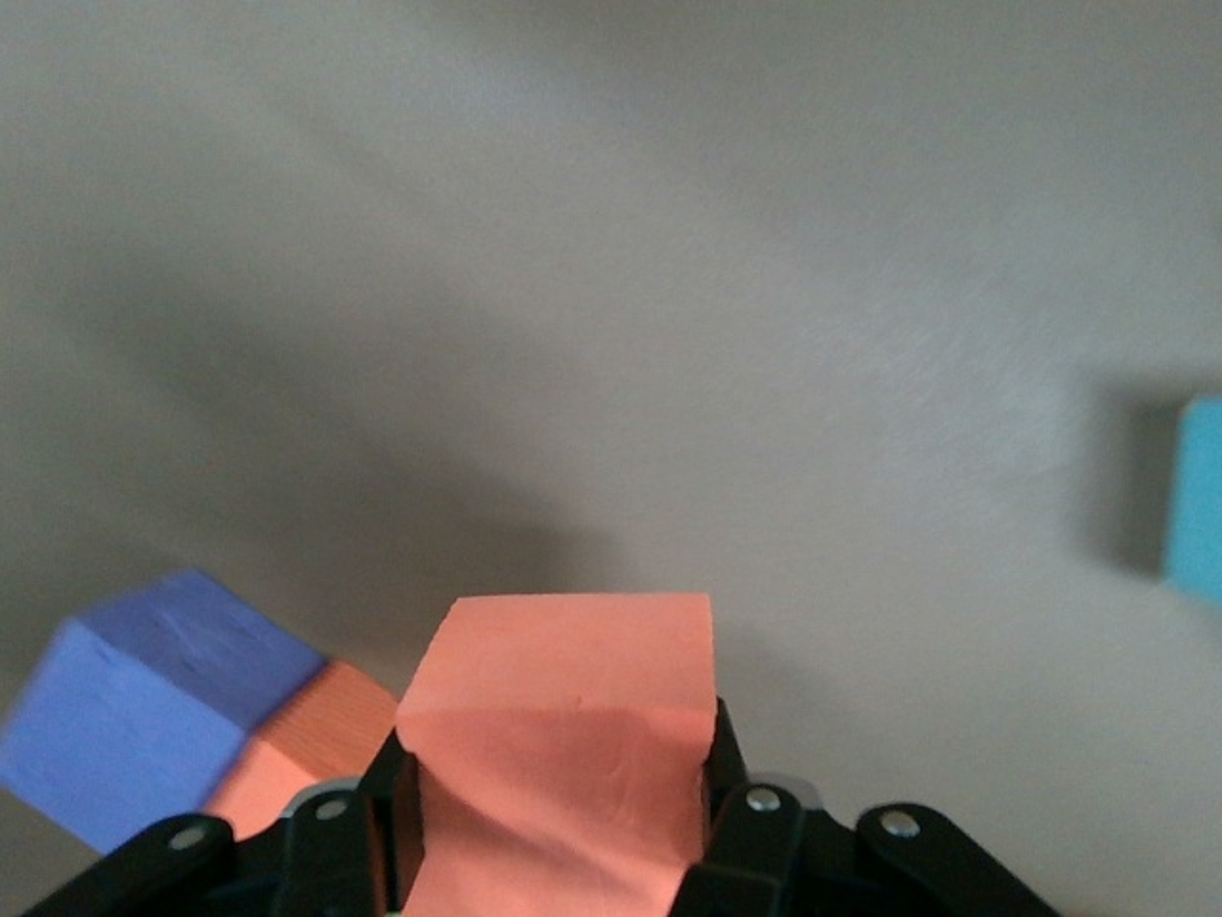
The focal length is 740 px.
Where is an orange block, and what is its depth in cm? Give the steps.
Location: (558, 715)
Opposite edges: (417, 755), (705, 755)
Size in pixels = 705 - 417 = 288 px
True size ≈ 5.0 cm
Distance = focal length · true size / size in pixels = 740 · 5.0 / 288 = 12.8 cm
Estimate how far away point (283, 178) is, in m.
0.250
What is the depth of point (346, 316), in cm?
25.5
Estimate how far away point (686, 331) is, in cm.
24.6
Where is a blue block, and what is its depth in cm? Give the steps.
Location: (1194, 535)
Opposite edges: (1193, 405), (1193, 593)
Size in pixels = 593 - 405 = 188 px
True size ≈ 5.8 cm
Distance = focal length · true size / size in pixels = 740 · 5.8 / 188 = 22.8 cm
